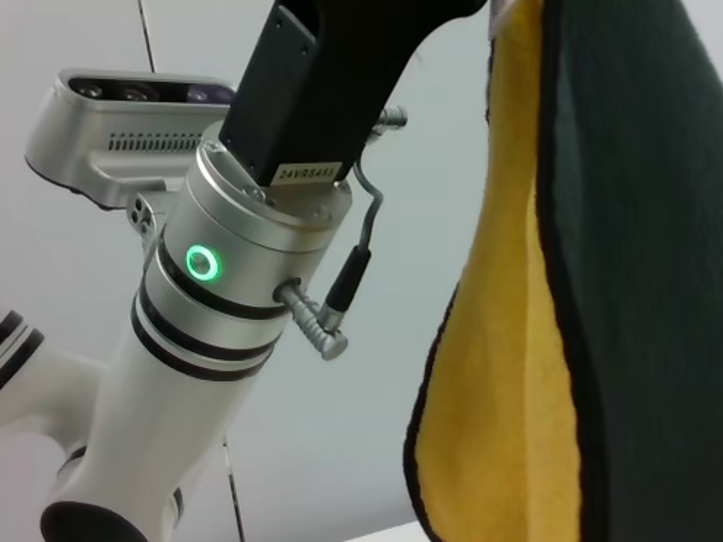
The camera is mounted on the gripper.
Prompt: Along the viewing direction, how far away is the point at (94, 297)?
Response: 72.9 cm

Prompt: Let me know the depth of the point at (8, 193).
Response: 71.0 cm

Prompt: How far from the camera would you say the point at (126, 227) is?
Response: 73.7 cm

Prompt: Using depth, how far is the point at (300, 491) from the point at (308, 374)?
Response: 10.2 cm

Prompt: depth from camera for the point at (47, 197)
Response: 71.9 cm

Prompt: In this image, is the point at (308, 374) over 150 cm away from the camera? Write 1 for yes and 0 for no.
Response: 0

Prompt: Give the depth of the point at (300, 491) relative to the camera.
Response: 78.2 cm

